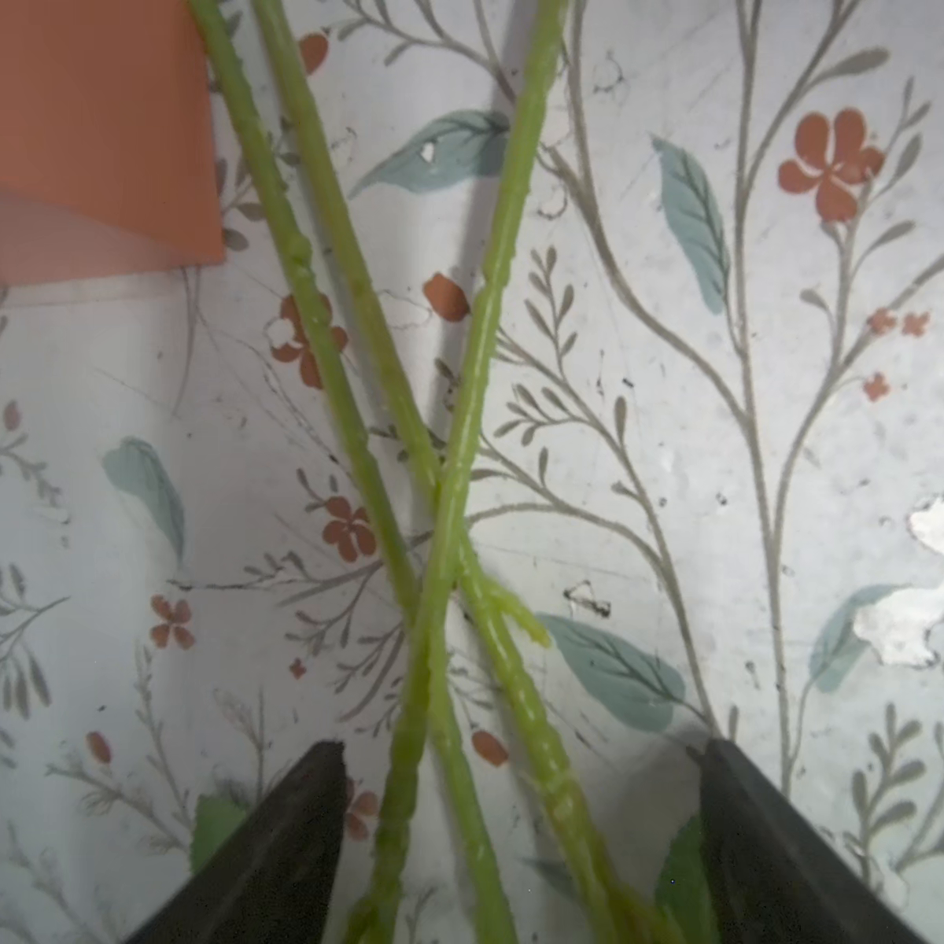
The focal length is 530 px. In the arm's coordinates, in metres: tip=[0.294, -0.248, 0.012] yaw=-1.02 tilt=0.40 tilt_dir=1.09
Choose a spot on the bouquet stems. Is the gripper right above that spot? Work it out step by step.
Bouquet stems: pixel (452, 524)
Where the gripper would land: (541, 752)
Gap right in the image: about -0.018 m
Gap up in the image: about 0.040 m
Image right, in the arm's axes = (cos(yaw), sin(yaw)) = (cos(-1.02), sin(-1.02)) = (0.523, -0.852)
Image up, in the arm's axes = (-sin(yaw), cos(yaw)) = (0.852, 0.523)
Move = gap right * image right + gap up * image up = -0.018 * (0.523, -0.852) + 0.040 * (0.852, 0.523) = (0.025, 0.036) m
New position = tip + move = (0.294, -0.248) + (0.025, 0.036) = (0.319, -0.212) m
Length of the move = sqrt(0.025^2 + 0.036^2) = 0.044 m
Lined up (within 0.02 m)? 0.044 >= 0.02, so no
